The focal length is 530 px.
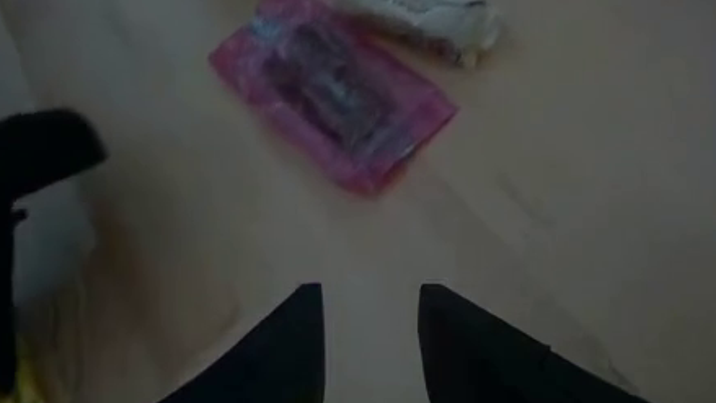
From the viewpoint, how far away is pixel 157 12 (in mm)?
279

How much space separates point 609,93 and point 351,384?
131 mm

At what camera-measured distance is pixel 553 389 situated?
0.064m

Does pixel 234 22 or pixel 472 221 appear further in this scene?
pixel 234 22

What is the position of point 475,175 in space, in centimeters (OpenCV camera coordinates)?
(4.1, -0.9, 19.0)

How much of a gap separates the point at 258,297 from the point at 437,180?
0.270 feet

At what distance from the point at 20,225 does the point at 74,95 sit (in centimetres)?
7.6

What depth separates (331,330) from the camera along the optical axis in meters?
0.192

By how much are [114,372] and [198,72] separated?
5.62 inches

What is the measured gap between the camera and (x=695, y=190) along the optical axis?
165 millimetres

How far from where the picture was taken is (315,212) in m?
0.209

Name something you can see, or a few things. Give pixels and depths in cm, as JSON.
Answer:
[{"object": "pink candy", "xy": [330, 79], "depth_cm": 22.1}]

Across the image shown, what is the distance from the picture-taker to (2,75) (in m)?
0.316

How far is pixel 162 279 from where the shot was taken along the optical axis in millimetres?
226

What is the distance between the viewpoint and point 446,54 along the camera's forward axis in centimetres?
20.5

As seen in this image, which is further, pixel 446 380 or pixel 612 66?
pixel 612 66

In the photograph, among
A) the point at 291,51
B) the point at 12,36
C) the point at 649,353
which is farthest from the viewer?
the point at 12,36

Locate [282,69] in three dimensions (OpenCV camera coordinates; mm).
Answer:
(-33, -58, 232)
